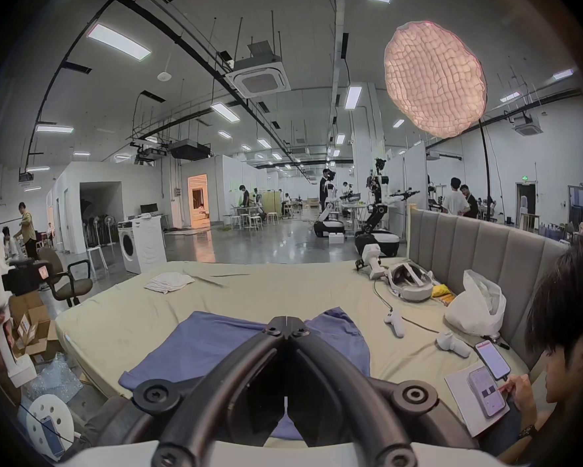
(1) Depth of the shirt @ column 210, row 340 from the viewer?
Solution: 1.7 ft
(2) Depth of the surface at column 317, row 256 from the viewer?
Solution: 9.9 ft
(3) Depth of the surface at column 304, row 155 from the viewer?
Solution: 25.3 ft
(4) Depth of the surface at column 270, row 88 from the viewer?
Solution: 10.0 ft
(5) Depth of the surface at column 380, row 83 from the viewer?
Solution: 15.9 ft
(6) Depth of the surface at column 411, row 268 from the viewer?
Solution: 2.6 ft
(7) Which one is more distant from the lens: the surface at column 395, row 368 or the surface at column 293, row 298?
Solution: The surface at column 293, row 298
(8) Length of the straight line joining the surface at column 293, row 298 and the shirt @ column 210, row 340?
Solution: 1.3 ft
